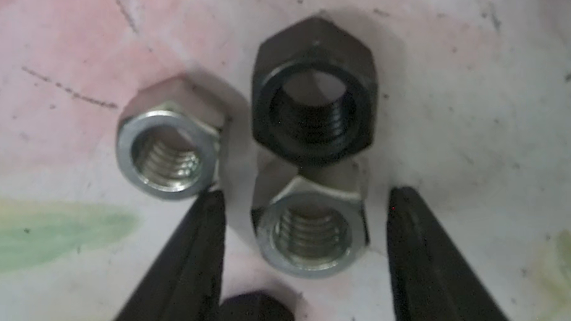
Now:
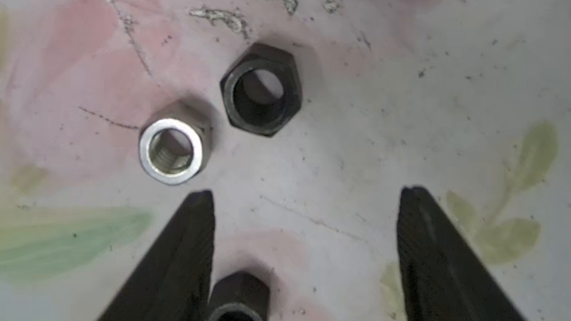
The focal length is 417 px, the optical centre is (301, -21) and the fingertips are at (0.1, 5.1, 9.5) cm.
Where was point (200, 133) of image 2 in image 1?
[213, 131]
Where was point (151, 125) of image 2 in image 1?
[139, 115]
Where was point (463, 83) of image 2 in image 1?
out of view
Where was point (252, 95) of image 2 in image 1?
[297, 97]
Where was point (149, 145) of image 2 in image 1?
[136, 143]
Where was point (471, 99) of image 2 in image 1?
out of view
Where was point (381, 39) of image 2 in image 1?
[520, 19]
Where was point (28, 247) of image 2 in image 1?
out of view
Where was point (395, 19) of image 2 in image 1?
out of view
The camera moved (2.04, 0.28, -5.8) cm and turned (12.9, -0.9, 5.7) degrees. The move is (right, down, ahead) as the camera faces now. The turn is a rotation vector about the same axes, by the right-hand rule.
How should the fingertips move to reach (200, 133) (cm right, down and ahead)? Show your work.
Match in image 1: (213, 131)
Lens distortion: small
With the camera's turn undone = (213, 131) rotated by (-12.9, 0.9, -5.7) degrees = (232, 257)
Parallax in y = 257 - 133 = 124 px
Pixels from centre = 257 - (-21) = 278 px
Depth = (focal length * move down - pixels from centre * move ahead) / parallax = (417 * 0.28 - 278 * (-5.8)) / 124 = (116.76 - (-1612.4)) / 124 = 1729.16 / 124 = 13.9 cm
Right of the camera ~ -3.4 cm
Down from the camera ~ 4.9 cm
From the fingertips = (right, down, depth) - fingertips = (-3.4, 4.9, 13.9) - (0.1, 5.1, 9.5) = (-3.5, -0.2, 4.4) cm
Between the fingers? no
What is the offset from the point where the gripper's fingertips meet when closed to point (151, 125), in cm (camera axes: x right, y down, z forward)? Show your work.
Match in image 1: (139, 115)
Lens distortion: small
With the camera's turn undone = (139, 115) rotated by (-12.9, 0.9, -5.7) degrees = (149, 245)
Parallax in y = 245 - 125 = 120 px
Pixels from centre = 245 - (-21) = 266 px
Depth = (focal length * move down - pixels from centre * move ahead) / parallax = (417 * 0.28 - 266 * (-5.8)) / 120 = (116.76 - (-1542.8)) / 120 = 1659.56 / 120 = 13.8 cm
Right of the camera ~ -5.0 cm
Down from the camera ~ 4.5 cm
From the fingertips = (right, down, depth) - fingertips = (-5.0, 4.5, 13.8) - (0.1, 5.1, 9.5) = (-5.1, -0.6, 4.3) cm
Between the fingers? no
